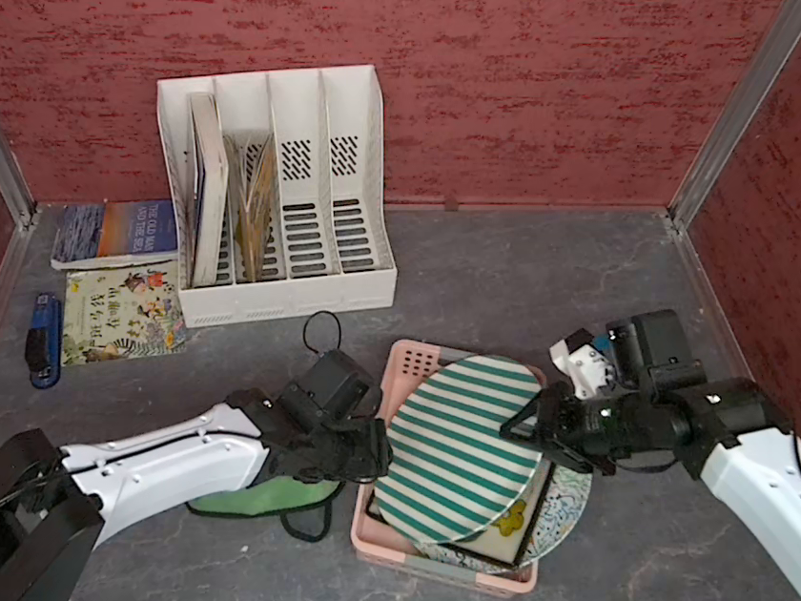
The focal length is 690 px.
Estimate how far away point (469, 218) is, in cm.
122.0
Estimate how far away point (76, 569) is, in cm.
45.4
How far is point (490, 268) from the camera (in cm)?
115.5
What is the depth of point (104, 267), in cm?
113.7
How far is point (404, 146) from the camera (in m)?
1.17
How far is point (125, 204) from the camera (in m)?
1.22
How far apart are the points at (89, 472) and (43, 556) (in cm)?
6.1
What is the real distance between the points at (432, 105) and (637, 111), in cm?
33.1
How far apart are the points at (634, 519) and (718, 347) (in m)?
0.35
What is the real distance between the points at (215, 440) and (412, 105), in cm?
70.9
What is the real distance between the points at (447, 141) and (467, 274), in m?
0.23
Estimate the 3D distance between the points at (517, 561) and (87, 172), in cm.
91.9
